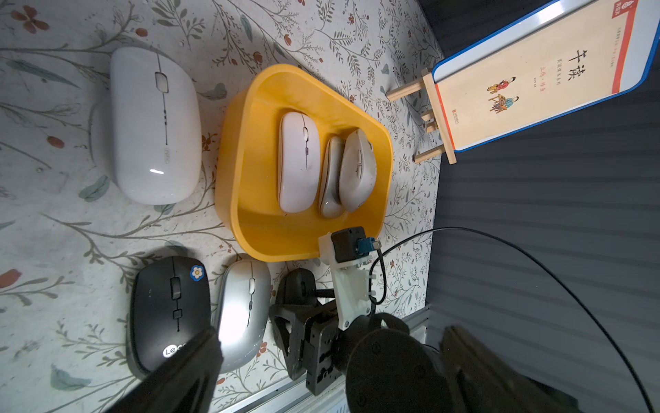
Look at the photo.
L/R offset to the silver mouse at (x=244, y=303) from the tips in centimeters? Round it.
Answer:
9 to the left
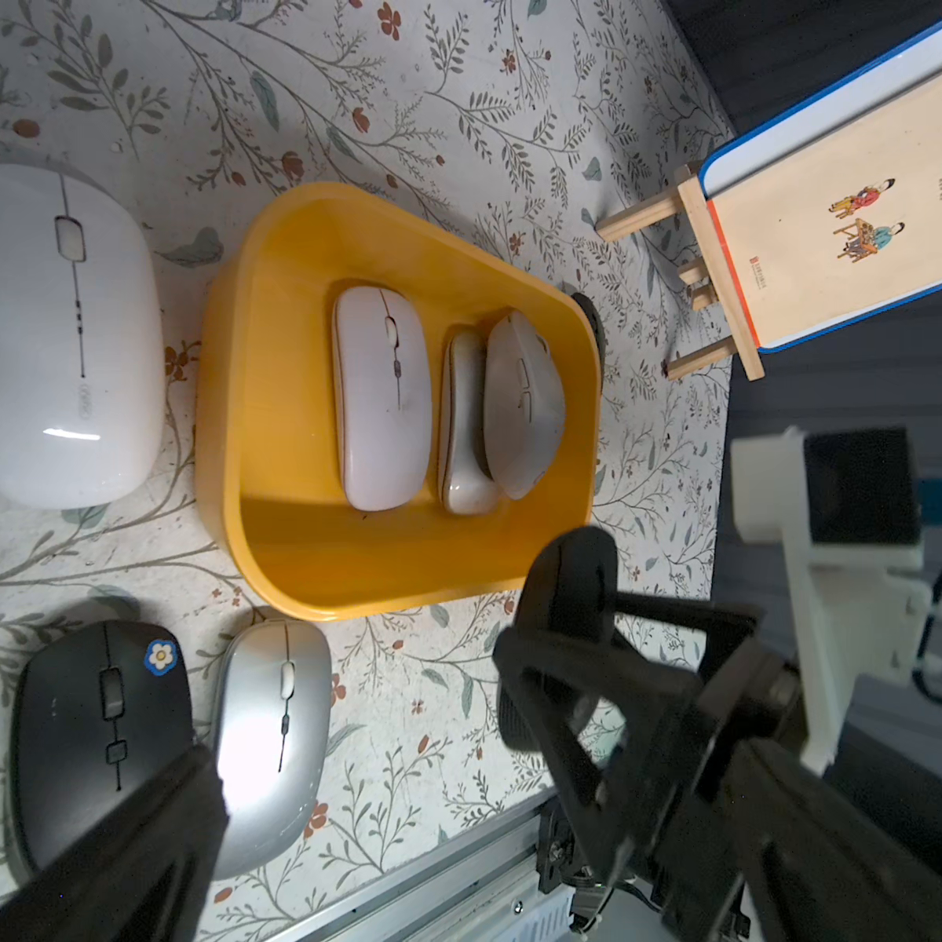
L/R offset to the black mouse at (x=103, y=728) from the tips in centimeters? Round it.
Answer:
13 to the left
